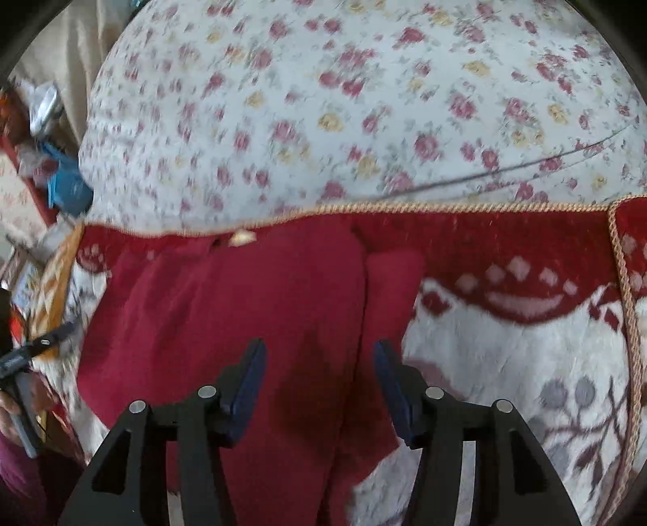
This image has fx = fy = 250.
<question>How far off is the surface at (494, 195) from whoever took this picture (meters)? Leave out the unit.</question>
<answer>0.203</answer>
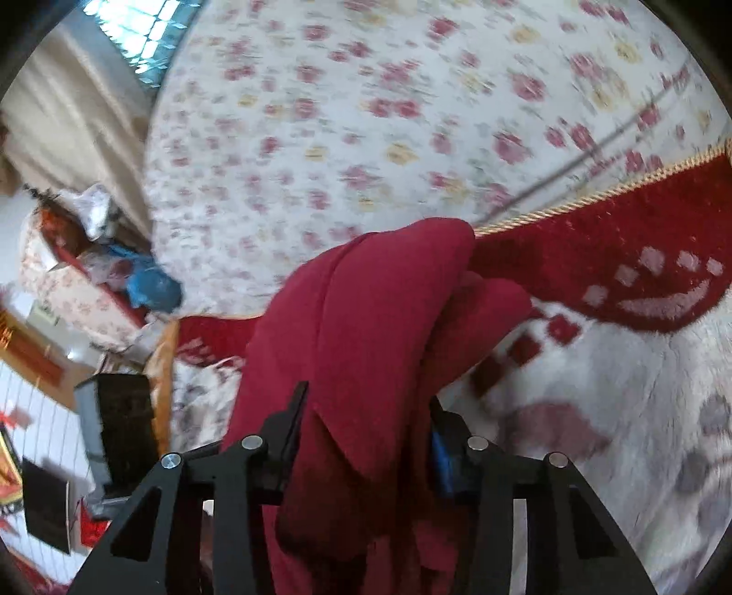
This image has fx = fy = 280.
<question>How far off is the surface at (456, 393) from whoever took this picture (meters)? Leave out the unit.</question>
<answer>0.170</answer>
